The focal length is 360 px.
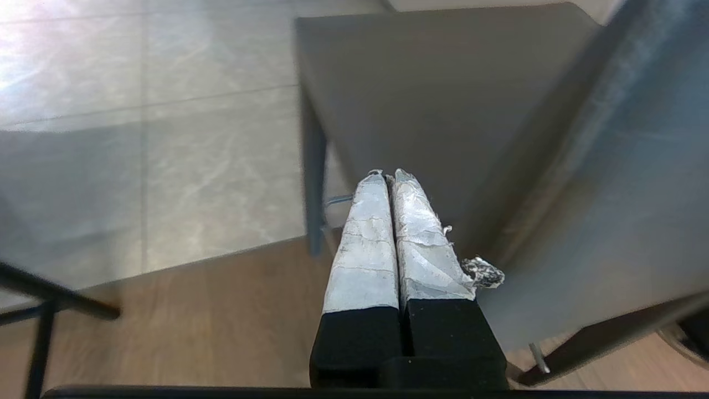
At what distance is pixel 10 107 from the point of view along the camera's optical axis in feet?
3.532

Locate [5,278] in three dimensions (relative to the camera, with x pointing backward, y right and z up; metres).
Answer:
(-0.500, -0.496, -0.107)

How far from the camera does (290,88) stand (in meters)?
1.260

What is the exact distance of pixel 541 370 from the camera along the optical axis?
0.672m

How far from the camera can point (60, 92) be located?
113.5cm

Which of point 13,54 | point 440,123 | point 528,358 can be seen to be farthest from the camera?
point 13,54

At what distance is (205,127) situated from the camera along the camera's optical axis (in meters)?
1.106

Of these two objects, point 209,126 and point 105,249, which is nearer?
point 105,249

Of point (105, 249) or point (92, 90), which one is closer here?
point (105, 249)

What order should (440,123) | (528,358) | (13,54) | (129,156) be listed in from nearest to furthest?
(440,123)
(528,358)
(129,156)
(13,54)

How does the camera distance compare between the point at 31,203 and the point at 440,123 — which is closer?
the point at 440,123

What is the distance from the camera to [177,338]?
0.745 m

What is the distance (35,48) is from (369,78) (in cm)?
150.0

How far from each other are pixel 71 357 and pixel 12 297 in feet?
0.694

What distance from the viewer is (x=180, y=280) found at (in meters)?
0.817

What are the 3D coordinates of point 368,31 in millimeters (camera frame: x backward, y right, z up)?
(-432, 14, 208)

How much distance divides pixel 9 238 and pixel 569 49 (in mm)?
1189

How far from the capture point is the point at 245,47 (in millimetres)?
1371

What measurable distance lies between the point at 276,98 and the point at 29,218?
29.46 inches

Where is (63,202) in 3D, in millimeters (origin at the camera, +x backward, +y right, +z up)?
(-906, -750, 2)

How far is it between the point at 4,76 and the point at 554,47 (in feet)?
5.175

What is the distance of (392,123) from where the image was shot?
0.335 m

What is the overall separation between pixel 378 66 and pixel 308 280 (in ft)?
1.904
